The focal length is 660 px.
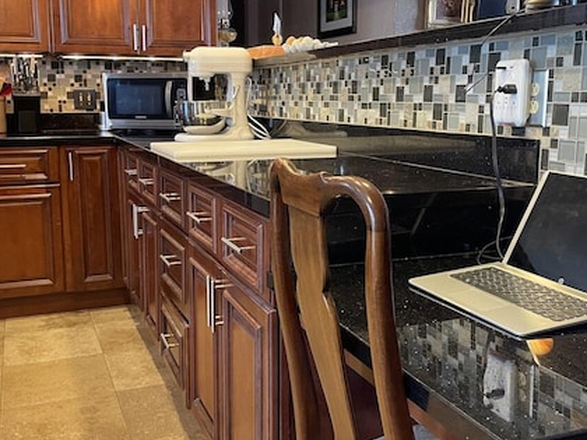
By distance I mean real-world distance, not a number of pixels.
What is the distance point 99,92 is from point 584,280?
309 centimetres

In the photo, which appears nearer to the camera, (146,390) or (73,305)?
(146,390)

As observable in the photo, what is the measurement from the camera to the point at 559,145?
53.1 inches

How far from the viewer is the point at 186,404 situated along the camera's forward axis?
6.77ft

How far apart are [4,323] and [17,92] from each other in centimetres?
123

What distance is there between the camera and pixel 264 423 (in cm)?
135

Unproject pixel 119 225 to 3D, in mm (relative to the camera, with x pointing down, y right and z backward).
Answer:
(27, -856, -3197)

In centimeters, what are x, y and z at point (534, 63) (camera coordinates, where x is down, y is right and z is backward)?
(-33, 51, -140)

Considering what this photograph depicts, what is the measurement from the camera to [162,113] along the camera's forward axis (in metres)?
3.36

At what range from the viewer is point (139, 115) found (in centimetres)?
333

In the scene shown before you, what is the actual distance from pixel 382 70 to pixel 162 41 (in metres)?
1.73

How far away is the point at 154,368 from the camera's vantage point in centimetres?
255

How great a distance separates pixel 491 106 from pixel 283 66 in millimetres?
1492

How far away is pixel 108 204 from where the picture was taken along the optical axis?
3160 millimetres

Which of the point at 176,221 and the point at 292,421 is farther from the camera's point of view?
the point at 176,221

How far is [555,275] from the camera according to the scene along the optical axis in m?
1.11

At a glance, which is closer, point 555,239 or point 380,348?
point 380,348

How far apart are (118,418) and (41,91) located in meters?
2.06

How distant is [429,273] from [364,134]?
1.01 metres

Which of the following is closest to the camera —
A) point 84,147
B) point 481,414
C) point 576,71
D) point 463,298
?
point 481,414

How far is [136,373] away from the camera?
2.50 m

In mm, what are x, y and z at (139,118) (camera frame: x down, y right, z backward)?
(-525, -796, -3335)

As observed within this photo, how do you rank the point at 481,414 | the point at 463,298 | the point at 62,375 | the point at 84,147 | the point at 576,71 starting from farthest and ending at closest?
1. the point at 84,147
2. the point at 62,375
3. the point at 576,71
4. the point at 463,298
5. the point at 481,414
